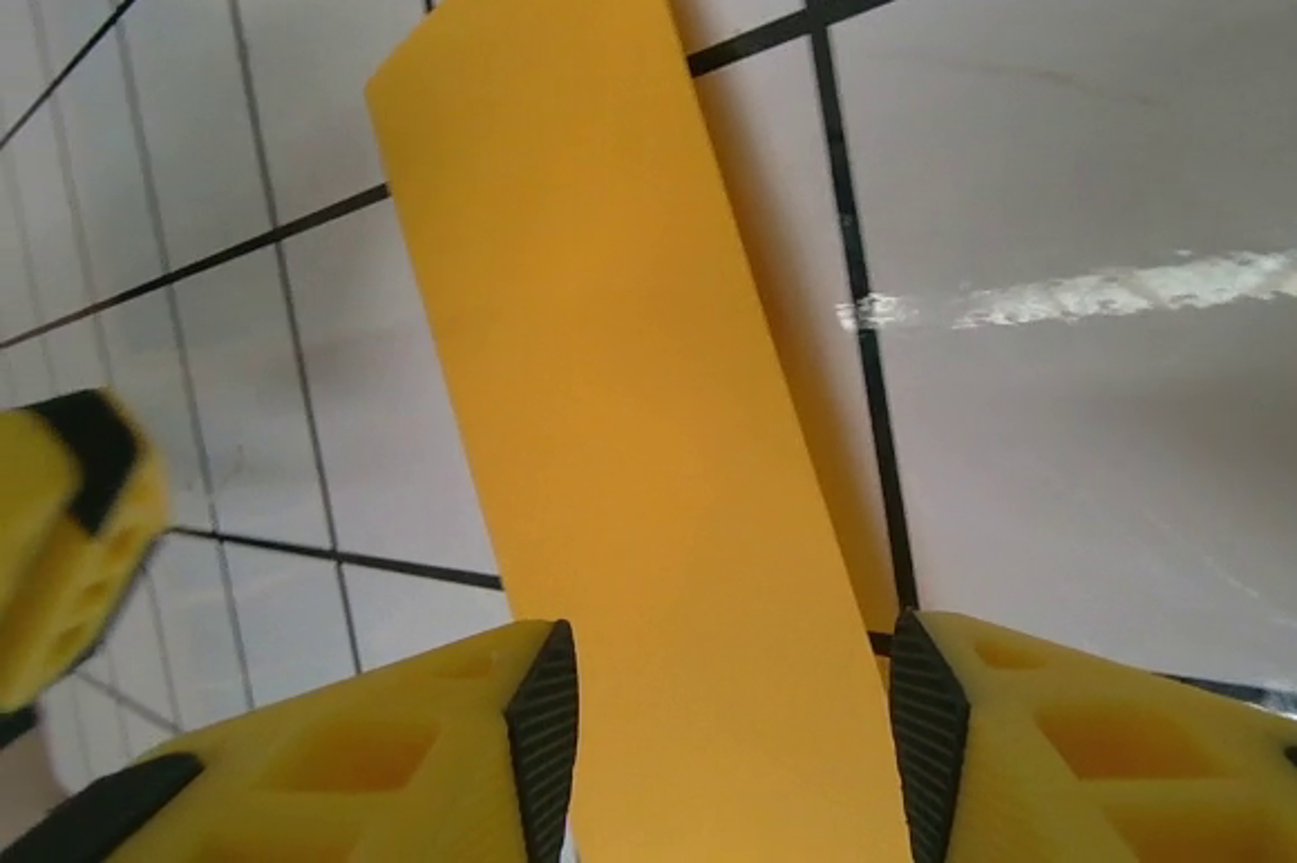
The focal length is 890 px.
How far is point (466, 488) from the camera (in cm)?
21.8
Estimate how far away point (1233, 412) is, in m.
0.106
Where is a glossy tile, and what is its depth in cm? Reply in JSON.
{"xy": [231, 305], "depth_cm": 29.7}
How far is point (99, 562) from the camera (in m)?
0.161
